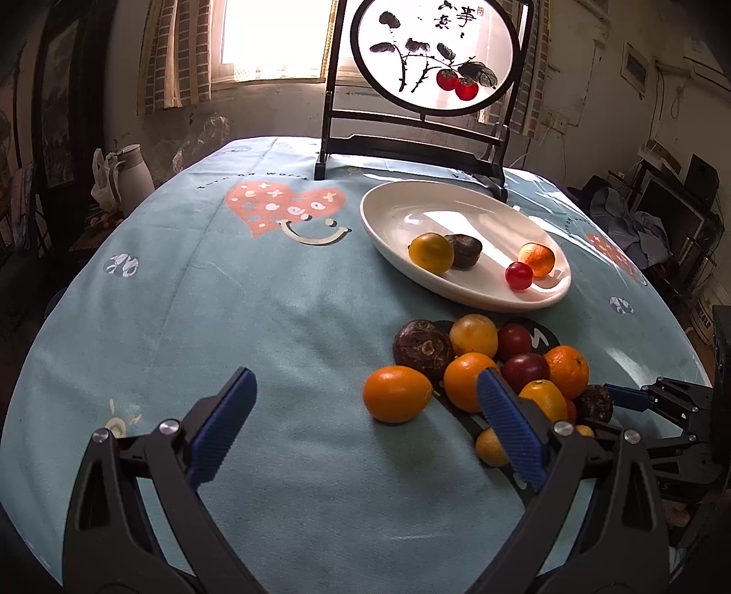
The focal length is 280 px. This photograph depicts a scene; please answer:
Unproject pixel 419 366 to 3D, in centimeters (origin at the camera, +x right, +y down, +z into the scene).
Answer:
(3.5, 4.9, 17.4)

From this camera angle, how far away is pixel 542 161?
1020mm

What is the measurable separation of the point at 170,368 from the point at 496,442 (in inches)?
8.42

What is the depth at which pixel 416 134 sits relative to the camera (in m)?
0.994

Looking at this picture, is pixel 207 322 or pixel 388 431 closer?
pixel 388 431

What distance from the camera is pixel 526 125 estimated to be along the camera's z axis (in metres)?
0.809

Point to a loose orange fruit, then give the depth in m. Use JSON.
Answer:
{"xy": [396, 393], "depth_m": 0.144}

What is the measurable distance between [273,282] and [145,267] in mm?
136

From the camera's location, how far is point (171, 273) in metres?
0.212

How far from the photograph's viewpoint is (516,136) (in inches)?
37.50

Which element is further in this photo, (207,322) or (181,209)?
(181,209)

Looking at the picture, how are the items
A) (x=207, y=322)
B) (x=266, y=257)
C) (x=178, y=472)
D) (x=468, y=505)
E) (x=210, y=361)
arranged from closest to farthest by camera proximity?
(x=178, y=472), (x=468, y=505), (x=210, y=361), (x=207, y=322), (x=266, y=257)

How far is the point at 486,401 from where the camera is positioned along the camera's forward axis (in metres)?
0.103

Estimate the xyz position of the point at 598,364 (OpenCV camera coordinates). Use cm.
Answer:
(23.1, 7.4, 19.9)

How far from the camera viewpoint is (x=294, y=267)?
0.812ft

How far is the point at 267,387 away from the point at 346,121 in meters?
1.053

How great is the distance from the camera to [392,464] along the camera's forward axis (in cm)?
13.7

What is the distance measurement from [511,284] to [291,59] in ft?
3.514

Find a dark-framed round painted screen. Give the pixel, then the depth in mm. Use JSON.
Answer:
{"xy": [437, 55], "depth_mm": 349}
